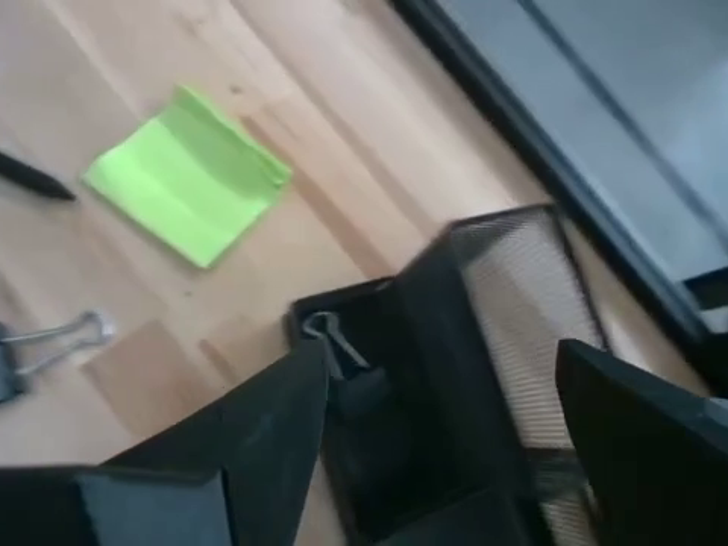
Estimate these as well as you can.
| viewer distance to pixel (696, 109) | 1777 mm |
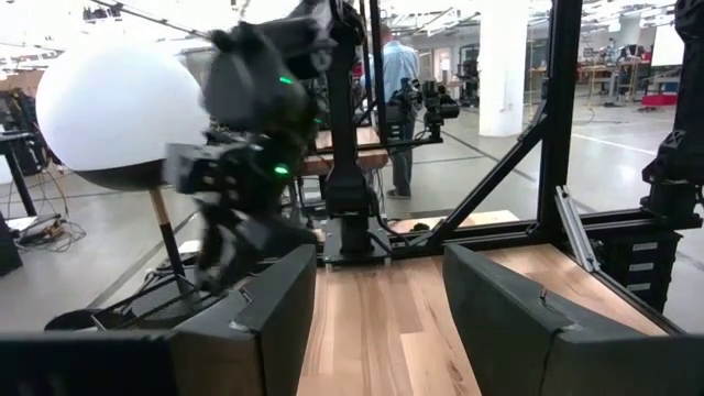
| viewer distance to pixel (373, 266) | 654 mm |
